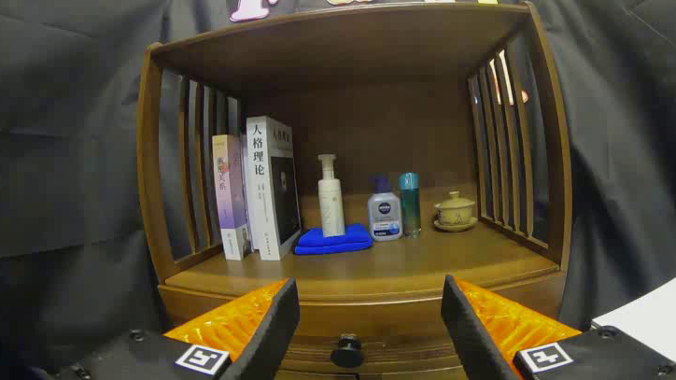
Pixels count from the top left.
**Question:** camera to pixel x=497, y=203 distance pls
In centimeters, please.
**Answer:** 52.0

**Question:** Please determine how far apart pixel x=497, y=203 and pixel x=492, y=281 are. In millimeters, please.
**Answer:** 261

